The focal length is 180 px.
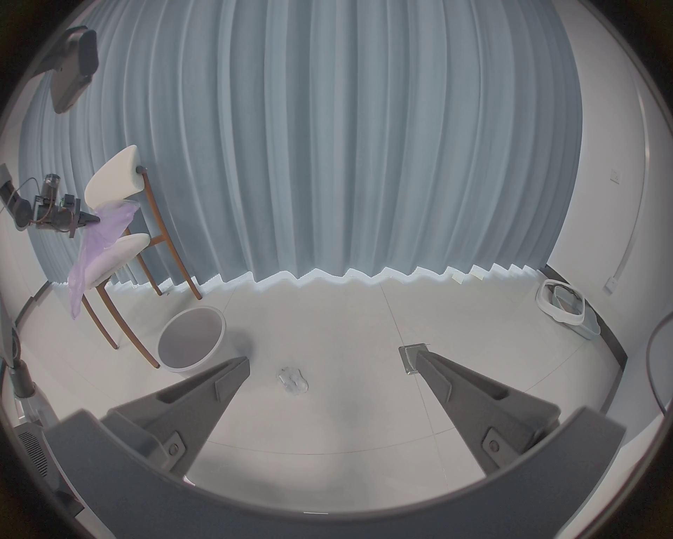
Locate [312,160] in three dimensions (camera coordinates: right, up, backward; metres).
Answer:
(-0.099, 0.455, -0.682)

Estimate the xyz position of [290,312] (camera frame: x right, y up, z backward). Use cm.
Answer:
(-20.4, -19.0, -79.0)

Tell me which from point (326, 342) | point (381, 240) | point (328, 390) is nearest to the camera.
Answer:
point (328, 390)

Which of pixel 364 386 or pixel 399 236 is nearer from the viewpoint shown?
pixel 364 386

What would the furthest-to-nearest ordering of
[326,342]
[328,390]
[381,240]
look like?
[381,240]
[326,342]
[328,390]

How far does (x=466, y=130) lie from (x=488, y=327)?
2.880ft

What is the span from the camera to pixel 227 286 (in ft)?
3.06

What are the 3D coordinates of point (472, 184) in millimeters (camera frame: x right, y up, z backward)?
(635, 396, -666)

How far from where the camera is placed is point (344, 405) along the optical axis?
1.544 feet

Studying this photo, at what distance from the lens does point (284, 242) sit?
878 mm

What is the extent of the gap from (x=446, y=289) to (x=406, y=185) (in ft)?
1.93

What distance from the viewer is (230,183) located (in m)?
0.70

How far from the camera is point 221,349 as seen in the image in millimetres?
398

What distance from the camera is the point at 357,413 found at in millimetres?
448

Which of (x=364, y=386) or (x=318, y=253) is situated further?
(x=318, y=253)

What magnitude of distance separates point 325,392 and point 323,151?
34.02 inches

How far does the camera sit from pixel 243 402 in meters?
0.46

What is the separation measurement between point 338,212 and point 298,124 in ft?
1.28

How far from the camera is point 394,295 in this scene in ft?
2.86

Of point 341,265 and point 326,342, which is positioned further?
point 341,265

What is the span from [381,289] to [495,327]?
0.60 m

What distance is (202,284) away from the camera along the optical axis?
90.0cm

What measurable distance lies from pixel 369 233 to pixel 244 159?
630mm
